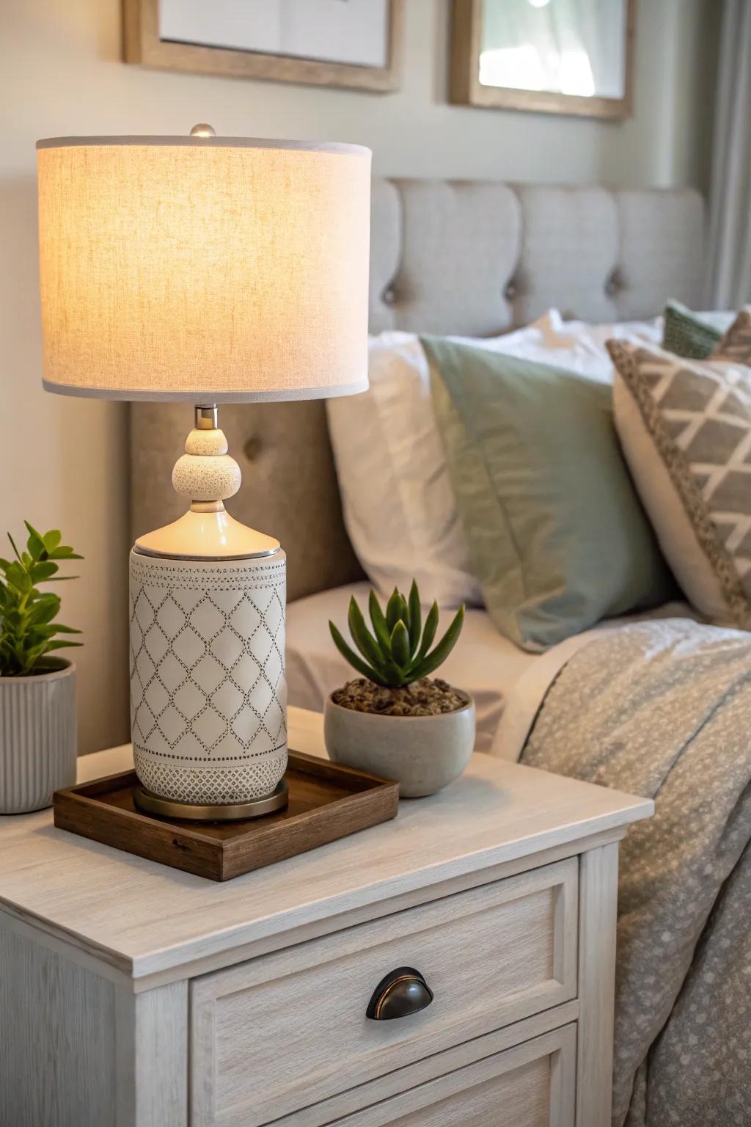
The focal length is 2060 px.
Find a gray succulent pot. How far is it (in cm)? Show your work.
Location: (402, 745)
Edges: (323, 735), (471, 753)
Size in the image = √((471 - 323)² + (753 - 735)²) = 149 px
True size ≈ 14.7 cm
Depth = focal length × true size / size in the image = 2060 × 14.7 / 149 = 203.2 cm
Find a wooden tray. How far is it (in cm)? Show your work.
Location: (232, 842)
Edges: (60, 828), (394, 808)
Size in the image = √((394 - 60)² + (828 - 808)²) = 335 px
True size ≈ 31.1 cm
Depth = focal length × true size / size in the image = 2060 × 31.1 / 335 = 191.2 cm
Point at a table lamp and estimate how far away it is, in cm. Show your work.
Location: (206, 340)
Edges: (201, 125), (212, 813)
Size in the image = √((212 - 201)² + (813 - 125)²) = 688 px
True size ≈ 61.2 cm
Depth = focal length × true size / size in the image = 2060 × 61.2 / 688 = 183.2 cm
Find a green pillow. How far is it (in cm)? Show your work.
Location: (543, 495)
Edges: (471, 346), (599, 619)
Size in the image = √((599 - 471)² + (619 - 346)²) = 302 px
True size ≈ 36.5 cm
Depth = focal length × true size / size in the image = 2060 × 36.5 / 302 = 249.0 cm
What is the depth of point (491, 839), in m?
1.95
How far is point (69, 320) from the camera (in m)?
1.84
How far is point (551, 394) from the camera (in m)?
2.54
